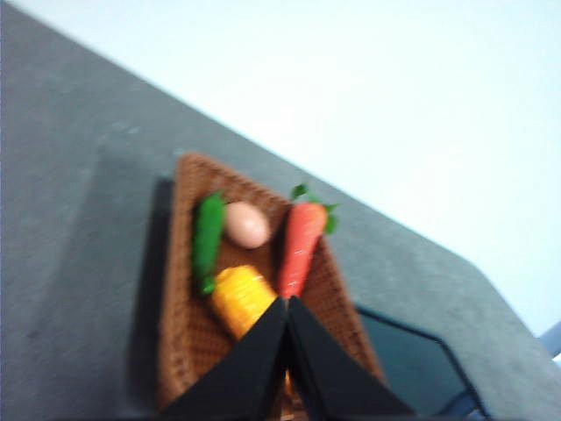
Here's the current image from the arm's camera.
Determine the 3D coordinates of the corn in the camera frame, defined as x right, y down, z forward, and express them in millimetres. -38, 71, 323
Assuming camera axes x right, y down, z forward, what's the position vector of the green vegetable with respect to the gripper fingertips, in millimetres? -78, -4, 267
